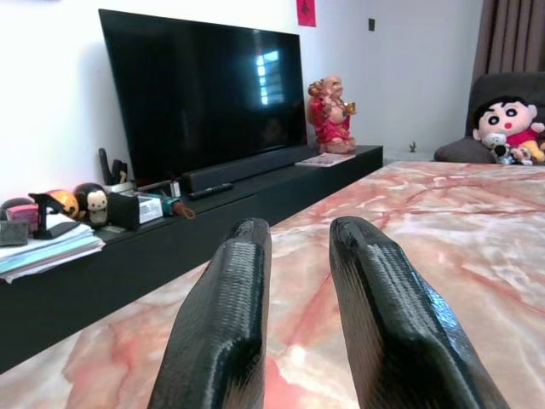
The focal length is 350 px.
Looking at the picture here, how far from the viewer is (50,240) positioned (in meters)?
0.878

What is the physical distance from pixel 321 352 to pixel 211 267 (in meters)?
0.224

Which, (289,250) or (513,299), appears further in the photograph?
(289,250)

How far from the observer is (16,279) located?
825mm

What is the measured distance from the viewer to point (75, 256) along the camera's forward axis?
34.51 inches

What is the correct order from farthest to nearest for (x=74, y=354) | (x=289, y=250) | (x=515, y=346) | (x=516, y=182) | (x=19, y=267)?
(x=19, y=267) → (x=516, y=182) → (x=289, y=250) → (x=74, y=354) → (x=515, y=346)

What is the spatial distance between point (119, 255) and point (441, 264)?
87.8 cm

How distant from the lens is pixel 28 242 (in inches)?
33.96

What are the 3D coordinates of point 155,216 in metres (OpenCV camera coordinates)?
(-0.377, 0.045, 1.101)

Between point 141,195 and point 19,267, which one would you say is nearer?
point 19,267

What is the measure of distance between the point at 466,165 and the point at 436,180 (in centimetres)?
15.2

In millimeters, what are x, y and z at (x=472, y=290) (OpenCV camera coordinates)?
(182, 81, 317)

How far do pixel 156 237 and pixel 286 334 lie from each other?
85.0 cm

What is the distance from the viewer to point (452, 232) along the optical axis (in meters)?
0.440

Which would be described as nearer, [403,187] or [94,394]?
[94,394]

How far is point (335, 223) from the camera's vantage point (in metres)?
0.099

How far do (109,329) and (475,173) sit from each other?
0.699 meters

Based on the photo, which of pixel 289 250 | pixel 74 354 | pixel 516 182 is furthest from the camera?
pixel 516 182

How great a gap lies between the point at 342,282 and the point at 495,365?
0.716ft

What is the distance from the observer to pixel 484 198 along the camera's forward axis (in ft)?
1.787

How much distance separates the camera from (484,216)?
0.476m

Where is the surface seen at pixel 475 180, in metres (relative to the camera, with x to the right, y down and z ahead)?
(0.380, -0.042, 0.650)

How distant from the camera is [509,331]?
0.861ft
